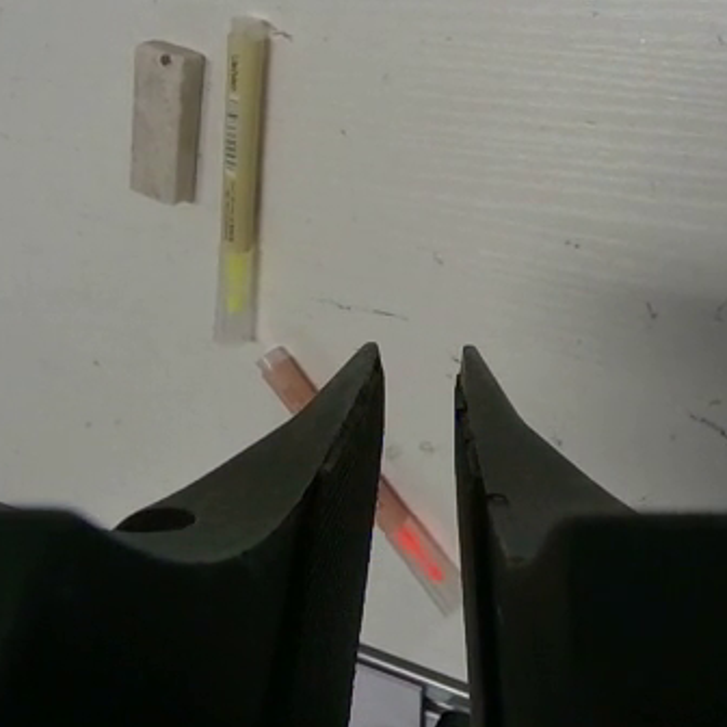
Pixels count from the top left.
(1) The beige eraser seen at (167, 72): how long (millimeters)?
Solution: 56 mm
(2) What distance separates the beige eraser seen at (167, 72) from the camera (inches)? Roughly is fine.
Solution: 11 in
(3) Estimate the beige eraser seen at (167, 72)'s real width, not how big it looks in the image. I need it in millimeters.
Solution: 24 mm
